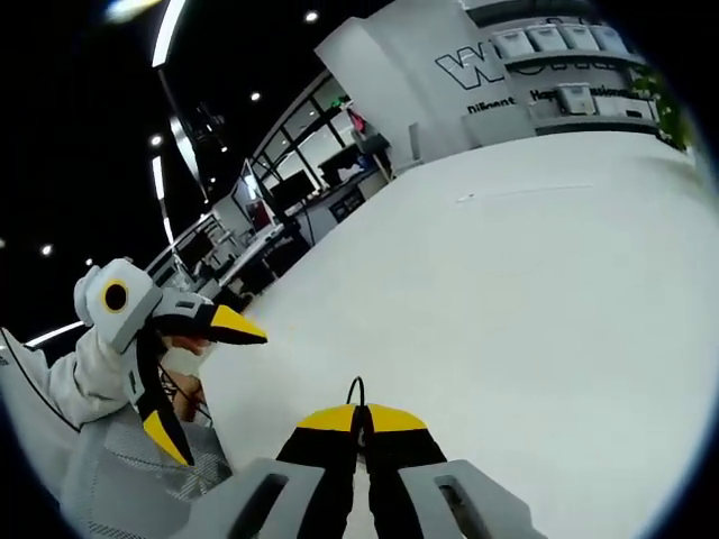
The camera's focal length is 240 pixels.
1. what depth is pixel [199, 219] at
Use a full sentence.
The depth at pixel [199, 219] is 323.6cm.
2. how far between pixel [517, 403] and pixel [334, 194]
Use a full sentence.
The direct distance between pixel [517, 403] and pixel [334, 194] works out to 196.6cm.
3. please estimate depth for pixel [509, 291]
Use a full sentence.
Pixel [509, 291] is at a depth of 19.8cm.
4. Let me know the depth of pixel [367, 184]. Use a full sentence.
From the viewpoint of this photo, pixel [367, 184] is 206.3cm away.
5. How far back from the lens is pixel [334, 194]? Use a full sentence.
The distance between the camera and pixel [334, 194] comes out to 186.7cm.
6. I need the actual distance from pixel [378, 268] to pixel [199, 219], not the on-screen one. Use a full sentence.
The actual distance between pixel [378, 268] and pixel [199, 219] is close to 414.6cm.
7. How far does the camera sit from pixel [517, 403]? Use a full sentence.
The image puts pixel [517, 403] at a depth of 12.1cm.
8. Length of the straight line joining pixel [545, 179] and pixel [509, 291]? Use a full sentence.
As the crow flies, pixel [545, 179] to pixel [509, 291] is 31.5cm.
